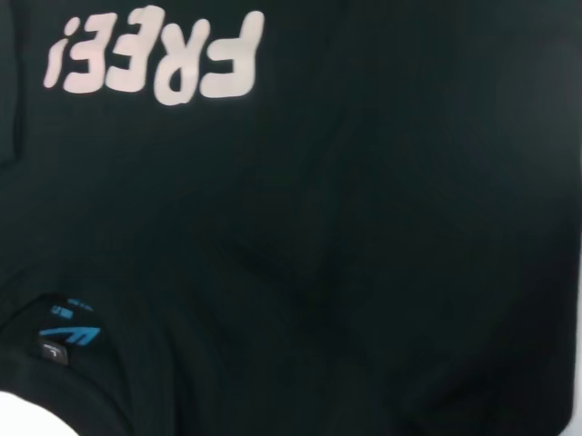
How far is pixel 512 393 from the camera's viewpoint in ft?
0.644

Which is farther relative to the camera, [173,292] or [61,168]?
[61,168]

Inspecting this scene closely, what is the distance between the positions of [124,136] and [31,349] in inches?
5.23

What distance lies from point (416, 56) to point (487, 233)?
0.276 feet

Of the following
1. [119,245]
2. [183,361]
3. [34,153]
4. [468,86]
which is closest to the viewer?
[468,86]

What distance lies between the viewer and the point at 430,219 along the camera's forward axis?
0.221 meters

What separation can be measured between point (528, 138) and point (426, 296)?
0.234ft

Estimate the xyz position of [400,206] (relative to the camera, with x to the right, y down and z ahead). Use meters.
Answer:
(0.043, -0.006, 0.228)

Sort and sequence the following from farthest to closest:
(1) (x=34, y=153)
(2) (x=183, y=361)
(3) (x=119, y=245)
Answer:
(1) (x=34, y=153) > (3) (x=119, y=245) > (2) (x=183, y=361)

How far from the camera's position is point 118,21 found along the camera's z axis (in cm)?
34.5

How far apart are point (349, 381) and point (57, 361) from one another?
173 millimetres

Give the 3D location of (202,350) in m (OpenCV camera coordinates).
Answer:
(-0.044, 0.062, 0.262)

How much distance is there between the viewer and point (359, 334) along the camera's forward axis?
226mm

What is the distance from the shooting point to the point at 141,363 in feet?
0.910

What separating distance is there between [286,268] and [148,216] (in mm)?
93

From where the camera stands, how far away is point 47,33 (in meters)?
0.379

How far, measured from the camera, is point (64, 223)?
1.078ft

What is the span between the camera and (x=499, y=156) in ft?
0.699

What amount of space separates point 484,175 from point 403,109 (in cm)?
4.6

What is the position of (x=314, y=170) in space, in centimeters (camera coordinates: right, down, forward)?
(0.8, -2.3, 25.2)

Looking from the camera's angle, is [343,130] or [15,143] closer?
[343,130]

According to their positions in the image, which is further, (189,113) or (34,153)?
(34,153)

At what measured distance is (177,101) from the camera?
1.001ft
